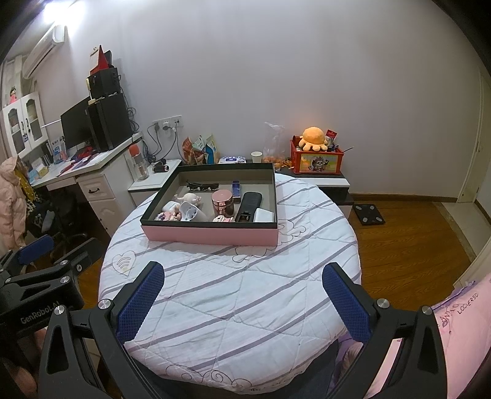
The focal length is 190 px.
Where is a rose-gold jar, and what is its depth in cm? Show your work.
Location: (222, 200)
Edges: (212, 205), (232, 202)
Apparent size = √((232 − 212)² + (205 − 202)²) = 20 px
Physical size ≈ 4.0 cm
Depth = focal length × physical size ÷ apparent size = 190 × 4.0 ÷ 20 = 38.0 cm
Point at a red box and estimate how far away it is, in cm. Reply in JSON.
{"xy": [321, 162], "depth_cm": 104.4}
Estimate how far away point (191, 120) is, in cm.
114.7
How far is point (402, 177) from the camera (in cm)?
123.8
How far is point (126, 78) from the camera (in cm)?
91.1
